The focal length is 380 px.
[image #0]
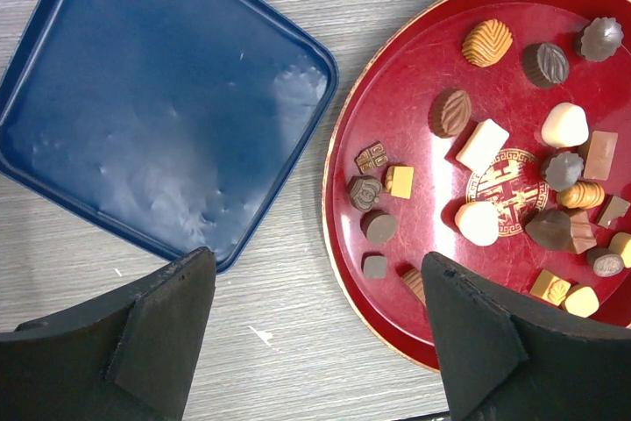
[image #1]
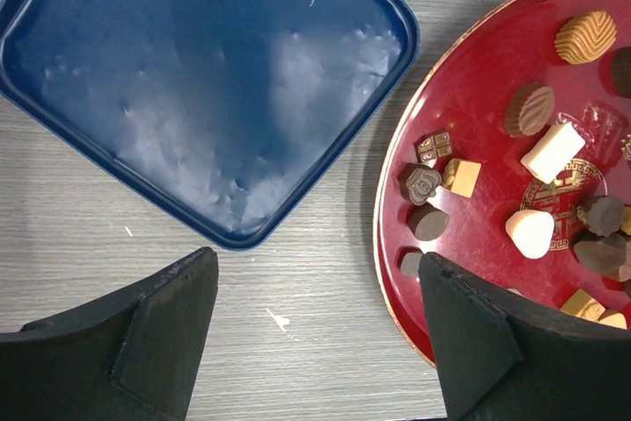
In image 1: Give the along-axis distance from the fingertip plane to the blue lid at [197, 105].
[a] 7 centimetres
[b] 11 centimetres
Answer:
b
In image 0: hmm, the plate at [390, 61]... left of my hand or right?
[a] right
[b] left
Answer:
a
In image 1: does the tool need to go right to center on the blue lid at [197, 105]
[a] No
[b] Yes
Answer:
a
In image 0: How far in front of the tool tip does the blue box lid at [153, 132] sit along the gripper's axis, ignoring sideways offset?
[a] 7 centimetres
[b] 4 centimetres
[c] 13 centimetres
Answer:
c
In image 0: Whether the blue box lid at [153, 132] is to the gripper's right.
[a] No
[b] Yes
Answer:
a
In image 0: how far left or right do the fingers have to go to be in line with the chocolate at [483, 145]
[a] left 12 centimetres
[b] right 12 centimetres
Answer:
b
